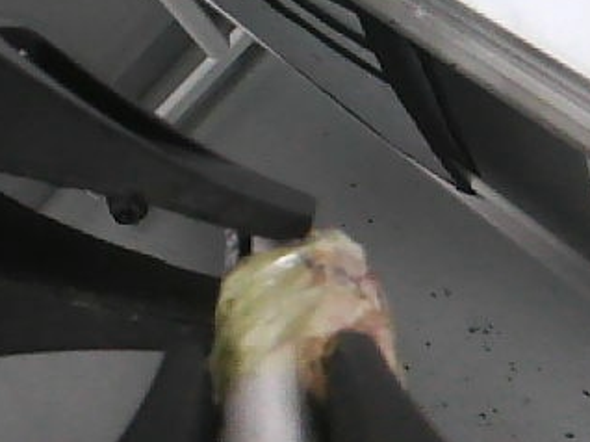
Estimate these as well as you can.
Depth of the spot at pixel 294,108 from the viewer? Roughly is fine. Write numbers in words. One hundred thirty-nine centimetres
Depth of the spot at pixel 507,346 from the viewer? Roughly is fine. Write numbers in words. One hundred twelve centimetres
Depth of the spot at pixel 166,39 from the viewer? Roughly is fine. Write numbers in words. One hundred thirty-six centimetres
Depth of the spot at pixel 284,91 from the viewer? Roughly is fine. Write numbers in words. One hundred forty-one centimetres
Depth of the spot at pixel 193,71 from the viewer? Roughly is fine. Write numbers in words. One hundred forty-two centimetres
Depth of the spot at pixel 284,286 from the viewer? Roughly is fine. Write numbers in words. Twelve centimetres
